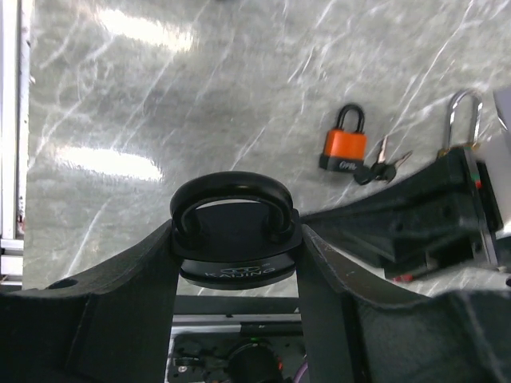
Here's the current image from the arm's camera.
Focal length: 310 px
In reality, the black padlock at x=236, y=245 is 5.2cm wide.
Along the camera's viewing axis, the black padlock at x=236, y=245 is 12.3cm out.
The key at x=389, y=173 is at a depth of 36.8cm.
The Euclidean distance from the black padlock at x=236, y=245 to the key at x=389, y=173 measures 29.9cm.
